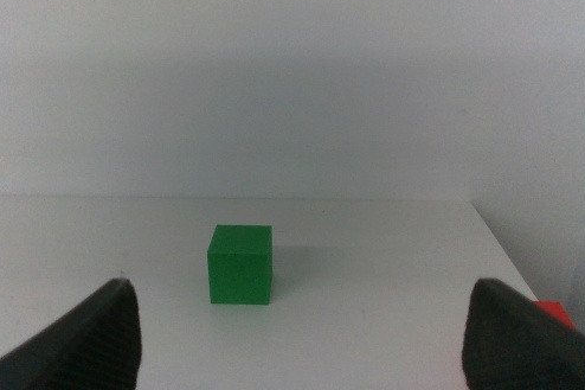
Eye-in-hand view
Q: 8 cm of clearance, enough for the green cube?
A: Yes.
